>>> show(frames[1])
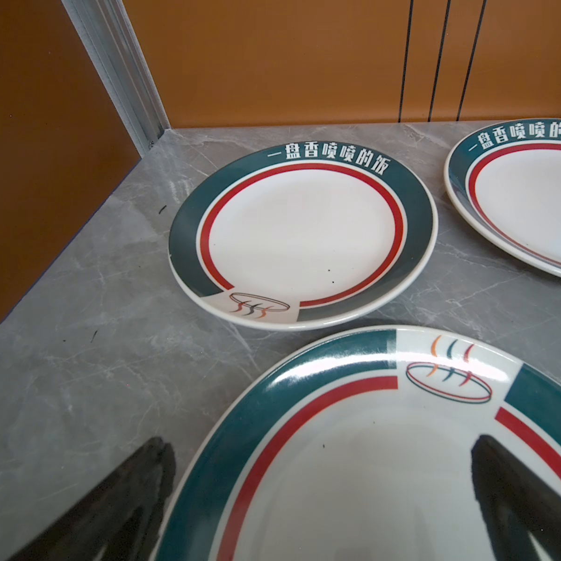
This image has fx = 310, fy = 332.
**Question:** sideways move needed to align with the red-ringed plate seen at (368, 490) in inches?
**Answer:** right 0.9in

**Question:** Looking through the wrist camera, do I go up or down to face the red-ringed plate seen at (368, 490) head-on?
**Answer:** down

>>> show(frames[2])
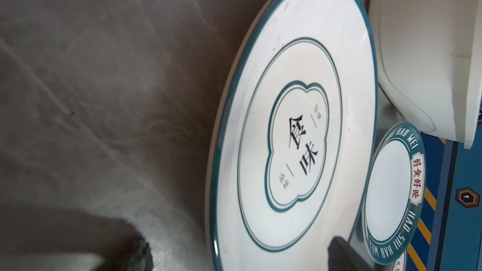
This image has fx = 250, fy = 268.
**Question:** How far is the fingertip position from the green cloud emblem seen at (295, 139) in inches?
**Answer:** approximately 3.4in

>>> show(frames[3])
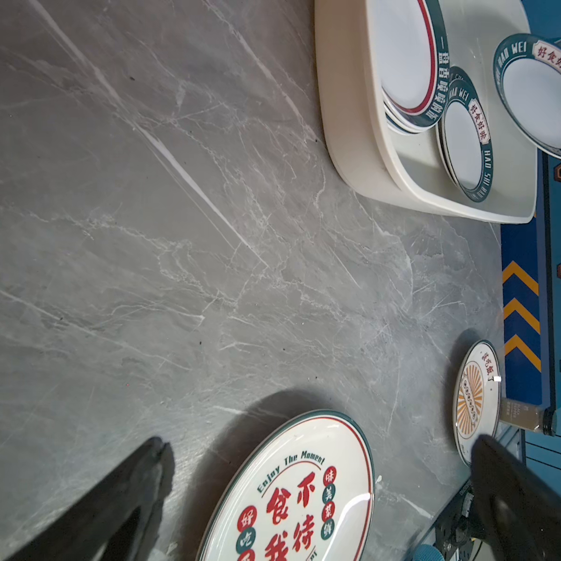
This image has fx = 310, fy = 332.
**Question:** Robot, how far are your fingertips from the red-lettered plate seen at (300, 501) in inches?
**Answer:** approximately 10.0in

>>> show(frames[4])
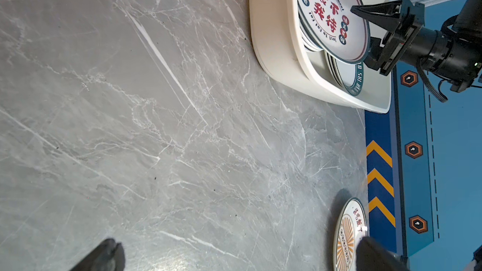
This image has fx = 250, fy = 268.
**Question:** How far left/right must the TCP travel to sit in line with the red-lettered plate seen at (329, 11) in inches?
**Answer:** right 6.5in

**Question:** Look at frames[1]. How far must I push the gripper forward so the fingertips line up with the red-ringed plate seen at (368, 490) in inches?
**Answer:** approximately 1.0in

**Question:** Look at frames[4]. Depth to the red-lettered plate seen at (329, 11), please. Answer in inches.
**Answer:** approximately 16.9in

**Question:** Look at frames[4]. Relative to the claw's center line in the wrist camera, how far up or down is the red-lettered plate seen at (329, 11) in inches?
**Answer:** up 1.7in

